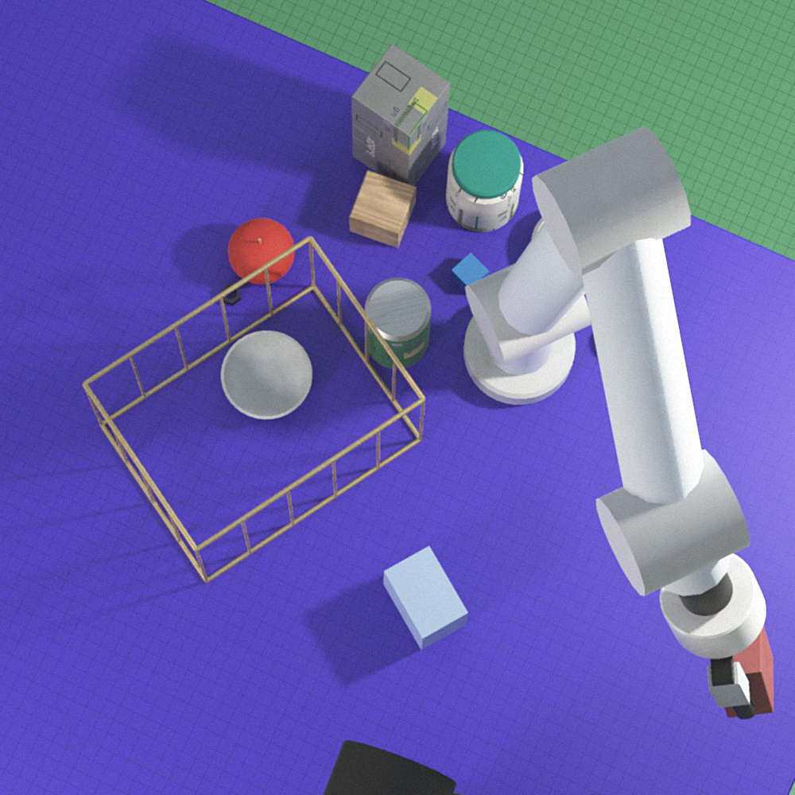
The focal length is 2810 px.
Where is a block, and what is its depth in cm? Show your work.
Pixel: (425, 598)
Endpoints: (404, 560), (446, 635)
Span in the image = √((446 − 404)² + (635 − 560)²) = 86 px
Actual span ≈ 8.8 cm
Distance = focal length × actual span / span in the image = 2810 × 8.8 / 86 = 287.5 cm
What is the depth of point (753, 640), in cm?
238.6
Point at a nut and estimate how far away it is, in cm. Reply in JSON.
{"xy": [231, 300], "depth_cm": 291.9}
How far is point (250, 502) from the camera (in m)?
2.881
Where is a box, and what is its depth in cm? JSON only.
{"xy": [400, 117], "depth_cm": 277.7}
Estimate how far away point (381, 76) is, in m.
2.787
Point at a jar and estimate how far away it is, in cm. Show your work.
Pixel: (484, 180)
Endpoints: (448, 177), (520, 184)
Span in the image = √((520 − 448)² + (184 − 177)²) = 72 px
Actual span ≈ 7.3 cm
Distance = focal length × actual span / span in the image = 2810 × 7.3 / 72 = 284.9 cm
